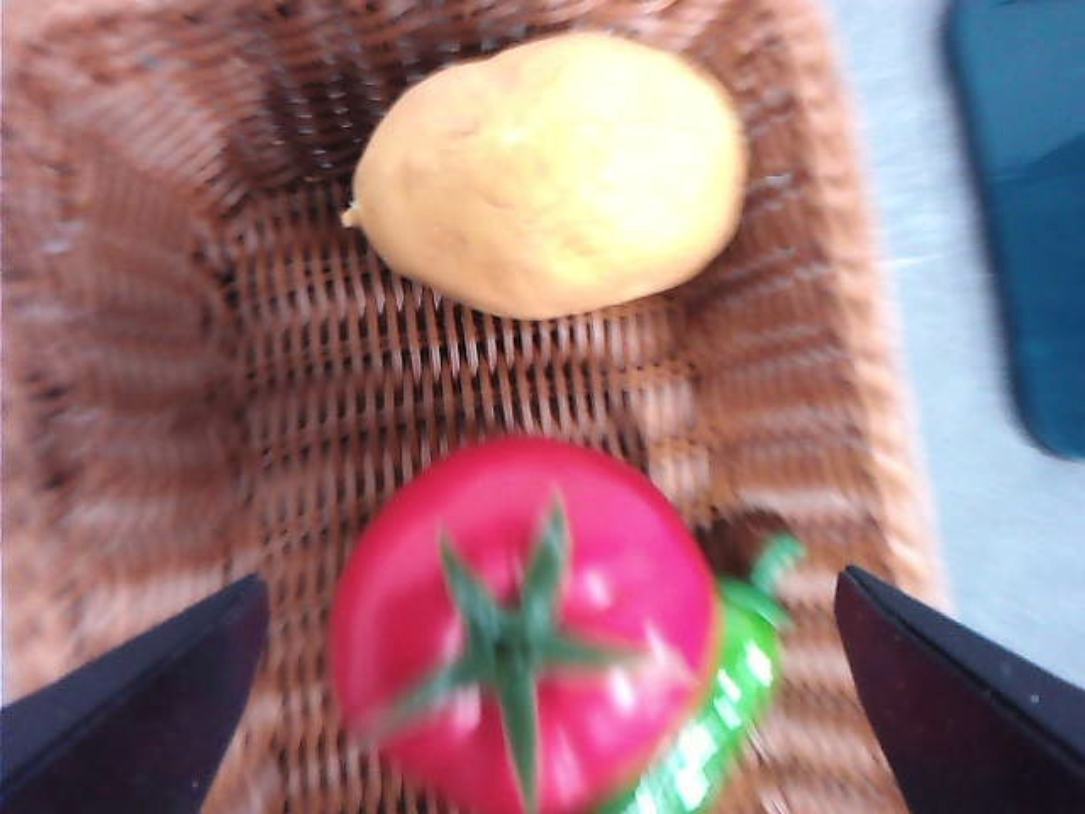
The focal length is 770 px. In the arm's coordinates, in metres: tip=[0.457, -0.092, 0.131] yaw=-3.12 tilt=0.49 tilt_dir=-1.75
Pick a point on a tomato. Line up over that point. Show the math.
Tomato: at (526, 614)
Spot straight below the gripper: (549, 580)
Gap right in the picture ≈ -0.005 m
Gap up in the picture ≈ -0.006 m
Picture right, in the arm's axes = (cos(yaw), sin(yaw)) = (cos(-3.12), sin(-3.12)) = (-1.000, -0.022)
Picture up, in the arm's axes = (-sin(yaw), cos(yaw)) = (0.022, -1.000)
Move = gap right · picture right + gap up · picture up = -0.005 · (-1.000, -0.022) + (-0.006) · (0.022, -1.000) = (0.005, 0.006) m
Target = tip + move = (0.457, -0.092) + (0.005, 0.006) = (0.462, -0.086) m
Distance to move = √(0.005² + 0.006²) = 0.008 m
Already lined up (within 0.02 m)? 0.008 < 0.02, so yes
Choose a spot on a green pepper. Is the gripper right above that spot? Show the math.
Green pepper: at (684, 780)
Spot straight below the gripper: (549, 580)
Gap right in the picture ≈ 0.037 m
Gap up in the picture ≈ -0.053 m
Picture right, in the arm's axes = (cos(yaw), sin(yaw)) = (cos(-3.12), sin(-3.12)) = (-1.000, -0.022)
Picture up, in the arm's axes = (-sin(yaw), cos(yaw)) = (0.022, -1.000)
Move = gap right · picture right + gap up · picture up = 0.037 · (-1.000, -0.022) + (-0.053) · (0.022, -1.000) = (-0.038, 0.052) m
Target = tip + move = (0.457, -0.092) + (-0.038, 0.052) = (0.419, -0.040) m
Distance to move = √((-0.038)² + 0.052²) = 0.064 m
Lined up (within 0.02 m)? 0.064 ≥ 0.02, so no
